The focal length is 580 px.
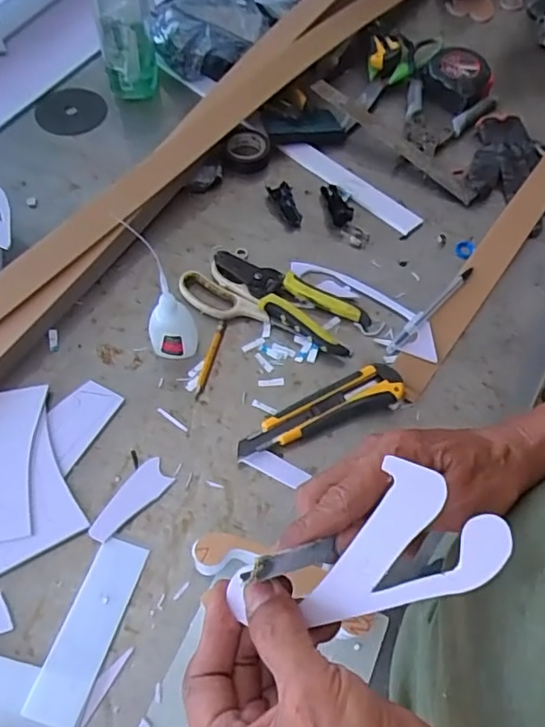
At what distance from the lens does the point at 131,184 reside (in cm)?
62.9

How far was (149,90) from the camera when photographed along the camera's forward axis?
2.447 ft

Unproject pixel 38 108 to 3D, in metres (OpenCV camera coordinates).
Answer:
(-0.299, -0.326, 0.737)

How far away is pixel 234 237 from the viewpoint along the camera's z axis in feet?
2.137

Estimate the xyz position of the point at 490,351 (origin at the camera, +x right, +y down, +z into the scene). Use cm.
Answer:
(22.2, -1.3, 58.7)

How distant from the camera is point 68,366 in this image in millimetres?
557

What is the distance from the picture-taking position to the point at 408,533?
0.274 meters

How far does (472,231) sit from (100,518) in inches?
19.86

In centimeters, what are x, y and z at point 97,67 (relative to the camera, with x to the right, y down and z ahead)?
(-23.2, -39.3, 76.6)

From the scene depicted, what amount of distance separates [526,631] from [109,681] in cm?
31.0

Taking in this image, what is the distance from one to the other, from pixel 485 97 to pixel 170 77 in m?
0.421

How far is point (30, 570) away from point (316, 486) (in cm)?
27.8

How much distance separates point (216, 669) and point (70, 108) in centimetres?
70.3

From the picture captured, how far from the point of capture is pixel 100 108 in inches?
29.37

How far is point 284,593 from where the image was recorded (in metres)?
0.275

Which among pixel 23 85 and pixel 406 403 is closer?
pixel 406 403

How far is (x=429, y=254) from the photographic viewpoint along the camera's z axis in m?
0.650

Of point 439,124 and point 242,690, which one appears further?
point 439,124

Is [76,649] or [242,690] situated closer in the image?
[242,690]

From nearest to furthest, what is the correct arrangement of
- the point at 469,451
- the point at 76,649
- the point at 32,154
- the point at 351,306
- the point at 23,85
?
1. the point at 469,451
2. the point at 76,649
3. the point at 351,306
4. the point at 32,154
5. the point at 23,85

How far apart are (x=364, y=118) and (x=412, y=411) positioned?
39.6 cm

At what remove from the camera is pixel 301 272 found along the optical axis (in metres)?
0.627

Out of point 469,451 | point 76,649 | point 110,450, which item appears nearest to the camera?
point 469,451
